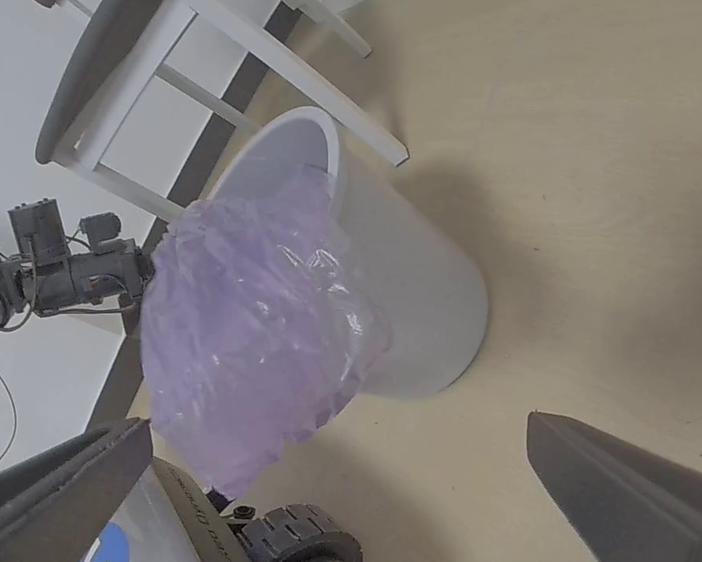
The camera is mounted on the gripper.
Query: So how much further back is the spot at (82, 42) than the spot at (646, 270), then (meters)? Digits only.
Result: 0.063
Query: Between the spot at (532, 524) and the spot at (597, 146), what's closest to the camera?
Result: spot at (532, 524)
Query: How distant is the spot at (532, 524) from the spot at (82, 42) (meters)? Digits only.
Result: 0.660
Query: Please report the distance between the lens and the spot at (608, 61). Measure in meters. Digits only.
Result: 0.383
